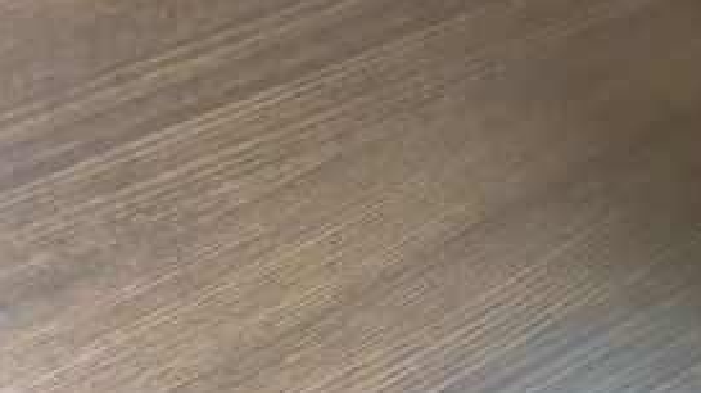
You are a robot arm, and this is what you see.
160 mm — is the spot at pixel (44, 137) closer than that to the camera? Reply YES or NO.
NO.
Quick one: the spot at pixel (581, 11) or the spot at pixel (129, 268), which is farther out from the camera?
Depth comparison of the spot at pixel (129, 268) and the spot at pixel (581, 11): the farther is the spot at pixel (581, 11).
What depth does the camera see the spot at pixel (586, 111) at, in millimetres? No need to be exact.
The distance from the camera to the spot at pixel (586, 111) is 356 mm.
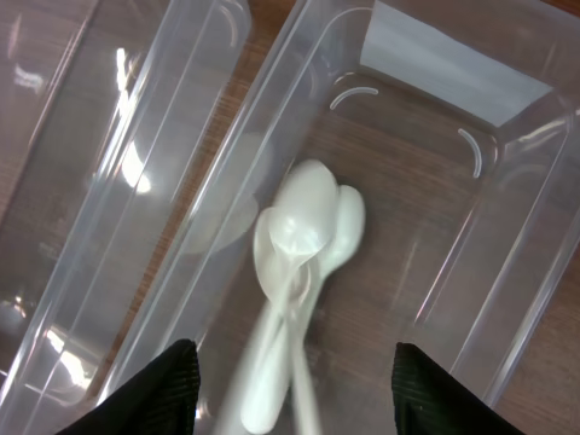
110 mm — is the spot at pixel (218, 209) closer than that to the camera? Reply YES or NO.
NO.
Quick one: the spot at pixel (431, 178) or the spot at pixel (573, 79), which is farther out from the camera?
Depth comparison of the spot at pixel (573, 79) and the spot at pixel (431, 178): the farther is the spot at pixel (431, 178).
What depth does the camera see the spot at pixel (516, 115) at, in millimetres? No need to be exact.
The distance from the camera to the spot at pixel (516, 115) is 206 mm.
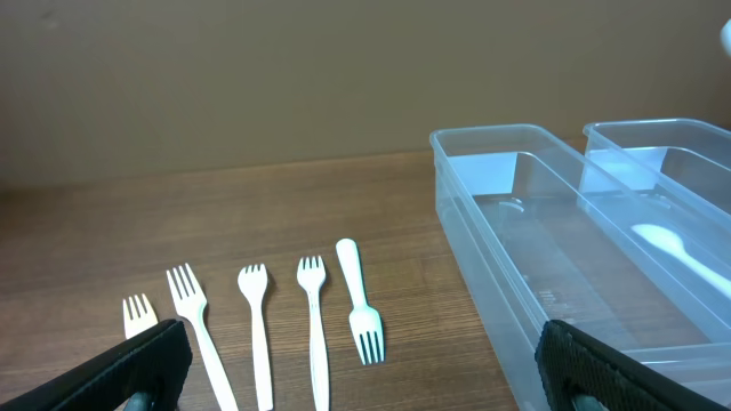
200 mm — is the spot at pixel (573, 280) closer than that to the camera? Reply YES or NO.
NO.
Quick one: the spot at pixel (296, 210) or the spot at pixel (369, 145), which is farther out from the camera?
Depth comparison of the spot at pixel (369, 145) and the spot at pixel (296, 210): the farther is the spot at pixel (369, 145).
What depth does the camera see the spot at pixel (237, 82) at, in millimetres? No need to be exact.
The distance from the camera to the spot at pixel (237, 82) is 552 mm.
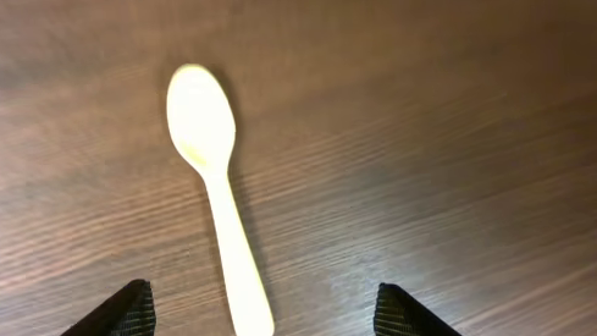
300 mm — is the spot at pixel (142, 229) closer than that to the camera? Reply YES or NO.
YES.
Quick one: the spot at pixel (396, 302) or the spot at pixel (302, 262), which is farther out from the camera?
Depth comparison of the spot at pixel (302, 262) and the spot at pixel (396, 302): the farther is the spot at pixel (302, 262).
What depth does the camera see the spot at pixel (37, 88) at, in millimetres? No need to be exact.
The distance from the camera to the spot at pixel (37, 88) is 185 mm.
